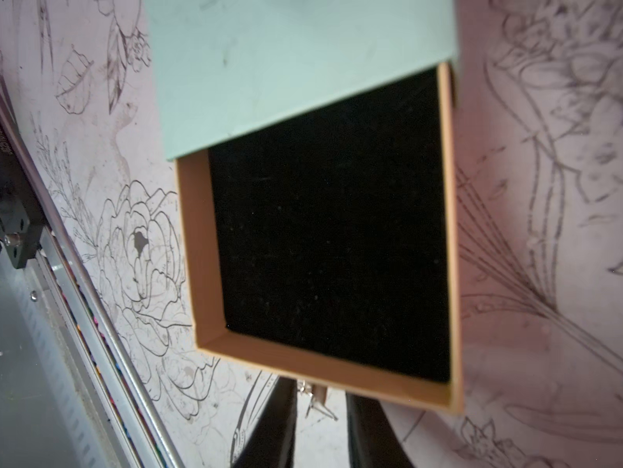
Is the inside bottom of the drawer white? No, it's black.
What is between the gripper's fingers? A small, shiny metallic piece at the drawer's front.
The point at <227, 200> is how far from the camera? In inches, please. approximately 3.9 inches
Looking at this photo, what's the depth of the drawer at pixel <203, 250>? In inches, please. approximately 4.0 inches
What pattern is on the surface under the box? It has dark line drawings of flowers and leaves on a pale background.
